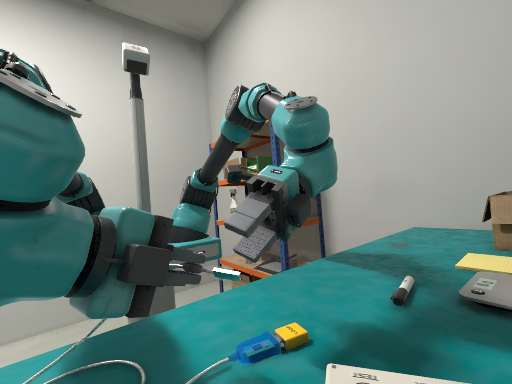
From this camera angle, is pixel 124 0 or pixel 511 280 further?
pixel 124 0

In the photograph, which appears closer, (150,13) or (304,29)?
(304,29)

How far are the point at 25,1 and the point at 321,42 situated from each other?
2522 mm

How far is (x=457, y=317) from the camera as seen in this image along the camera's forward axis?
374 millimetres

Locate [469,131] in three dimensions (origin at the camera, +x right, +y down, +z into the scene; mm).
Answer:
(952, -270, 1073)

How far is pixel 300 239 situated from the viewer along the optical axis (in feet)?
6.281

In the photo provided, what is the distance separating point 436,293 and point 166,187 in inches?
101.55

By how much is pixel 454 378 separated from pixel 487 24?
140.0 cm

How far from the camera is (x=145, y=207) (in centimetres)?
93.8

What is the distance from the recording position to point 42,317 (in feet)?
6.503

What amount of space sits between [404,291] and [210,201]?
2.423 ft

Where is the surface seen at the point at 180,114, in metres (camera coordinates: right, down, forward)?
(-0.882, -0.905, 2.809)

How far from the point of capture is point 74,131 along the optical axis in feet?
0.529

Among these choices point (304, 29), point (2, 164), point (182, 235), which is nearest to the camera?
point (2, 164)

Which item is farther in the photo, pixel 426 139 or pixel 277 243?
pixel 277 243

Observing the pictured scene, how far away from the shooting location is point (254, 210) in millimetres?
300

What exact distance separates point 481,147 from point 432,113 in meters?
0.260

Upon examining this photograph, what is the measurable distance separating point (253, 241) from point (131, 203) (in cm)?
245.4

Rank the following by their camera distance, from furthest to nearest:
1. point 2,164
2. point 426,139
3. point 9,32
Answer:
point 9,32 → point 426,139 → point 2,164

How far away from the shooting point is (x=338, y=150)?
1603 millimetres

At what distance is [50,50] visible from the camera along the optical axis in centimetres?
213.2

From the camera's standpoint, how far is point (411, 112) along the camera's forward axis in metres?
1.251

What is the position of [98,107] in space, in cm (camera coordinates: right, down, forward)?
(-152.0, -81.5, 232.1)
